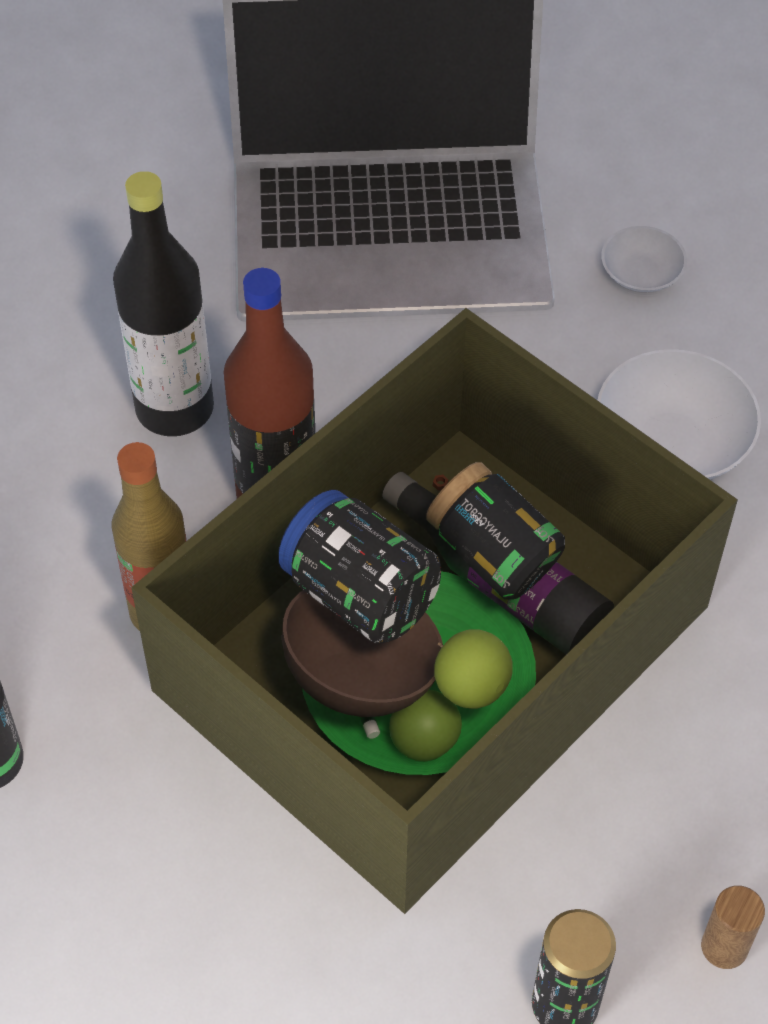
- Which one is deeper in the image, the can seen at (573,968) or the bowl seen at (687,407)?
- The bowl.
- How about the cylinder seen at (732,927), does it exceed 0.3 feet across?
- No.
